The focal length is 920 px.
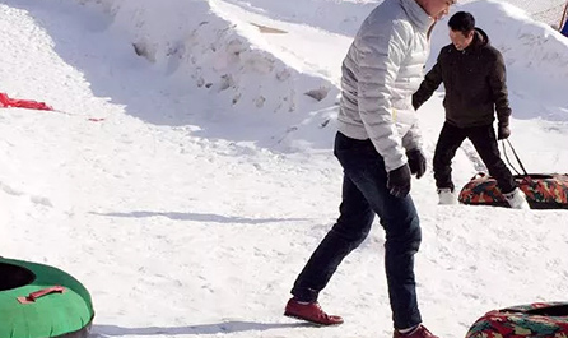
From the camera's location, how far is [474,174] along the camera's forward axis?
9.02 metres

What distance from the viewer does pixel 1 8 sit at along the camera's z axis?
16359 mm

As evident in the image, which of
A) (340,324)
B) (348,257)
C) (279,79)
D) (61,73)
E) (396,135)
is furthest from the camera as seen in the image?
(61,73)

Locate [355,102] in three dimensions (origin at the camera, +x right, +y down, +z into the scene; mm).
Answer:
(346, -319, 4421)

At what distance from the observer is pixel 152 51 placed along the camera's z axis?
13365 millimetres

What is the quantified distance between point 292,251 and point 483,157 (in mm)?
1993

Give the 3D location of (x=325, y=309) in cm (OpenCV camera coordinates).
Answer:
(24, 82, 535)

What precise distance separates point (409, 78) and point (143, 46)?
9.71 metres

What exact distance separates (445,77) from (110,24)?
28.9ft

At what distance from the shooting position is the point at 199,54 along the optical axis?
12417 mm

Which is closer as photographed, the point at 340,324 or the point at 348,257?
the point at 340,324

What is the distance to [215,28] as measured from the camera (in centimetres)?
1237

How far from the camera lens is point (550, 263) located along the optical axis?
6.35m

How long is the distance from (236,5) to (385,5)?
14036mm

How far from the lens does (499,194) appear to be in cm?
771

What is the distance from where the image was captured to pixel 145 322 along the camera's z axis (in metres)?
4.89

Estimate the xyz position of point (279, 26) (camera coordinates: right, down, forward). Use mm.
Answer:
(-83, -2613, 16741)

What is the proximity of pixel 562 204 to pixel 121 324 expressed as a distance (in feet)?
14.5

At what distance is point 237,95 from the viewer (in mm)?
11304

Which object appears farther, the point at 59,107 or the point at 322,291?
the point at 59,107

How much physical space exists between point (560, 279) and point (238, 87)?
6.04m

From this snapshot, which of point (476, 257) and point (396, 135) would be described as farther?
point (476, 257)

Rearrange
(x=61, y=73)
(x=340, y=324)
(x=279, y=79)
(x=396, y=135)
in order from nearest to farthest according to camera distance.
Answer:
1. (x=396, y=135)
2. (x=340, y=324)
3. (x=279, y=79)
4. (x=61, y=73)
